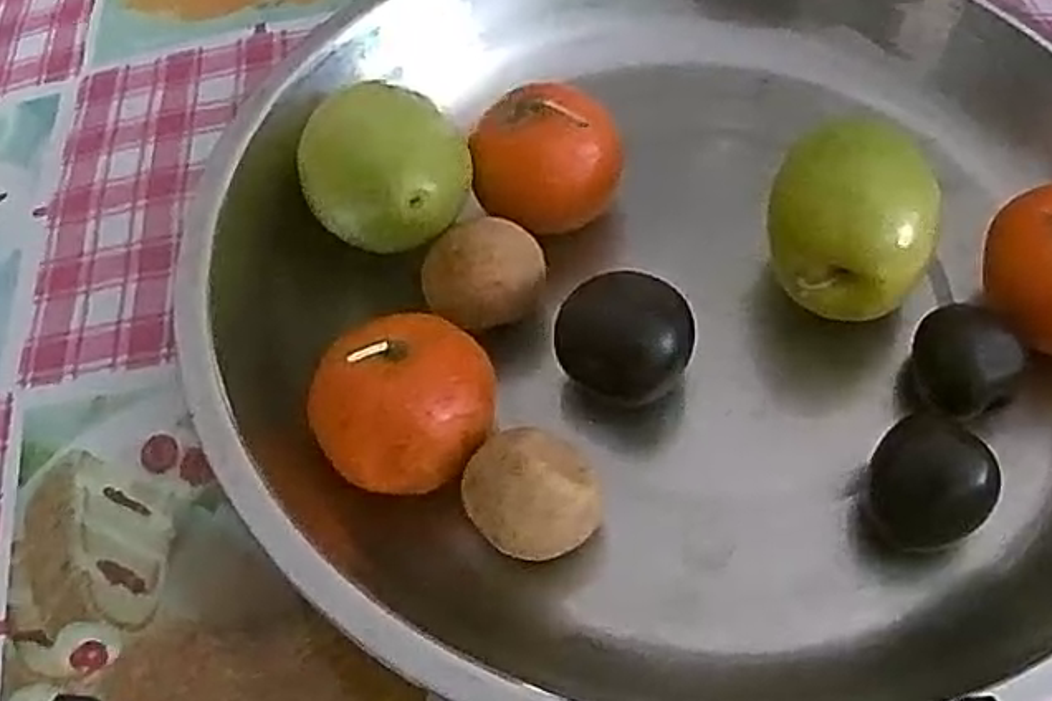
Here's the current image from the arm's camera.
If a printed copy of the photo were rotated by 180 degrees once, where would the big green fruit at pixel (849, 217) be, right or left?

Left.

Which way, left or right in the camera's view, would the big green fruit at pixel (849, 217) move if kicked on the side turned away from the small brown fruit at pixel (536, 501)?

Left.

